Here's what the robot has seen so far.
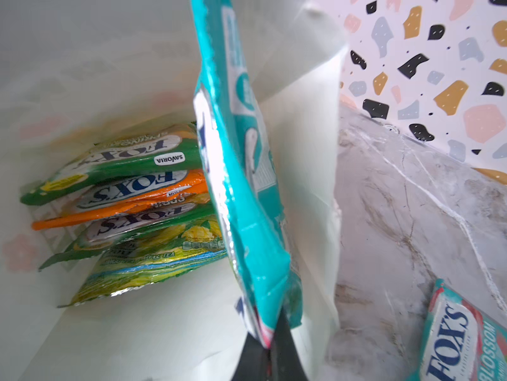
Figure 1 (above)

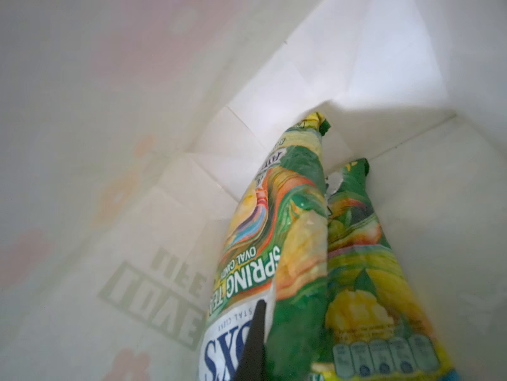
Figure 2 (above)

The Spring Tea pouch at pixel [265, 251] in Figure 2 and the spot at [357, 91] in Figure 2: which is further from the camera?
spot at [357, 91] in Figure 2
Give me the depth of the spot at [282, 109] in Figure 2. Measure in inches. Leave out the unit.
6.3
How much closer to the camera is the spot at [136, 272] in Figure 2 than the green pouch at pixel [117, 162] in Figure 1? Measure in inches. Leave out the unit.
1.0
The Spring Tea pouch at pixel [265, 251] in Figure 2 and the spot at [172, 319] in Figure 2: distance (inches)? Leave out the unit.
3.8
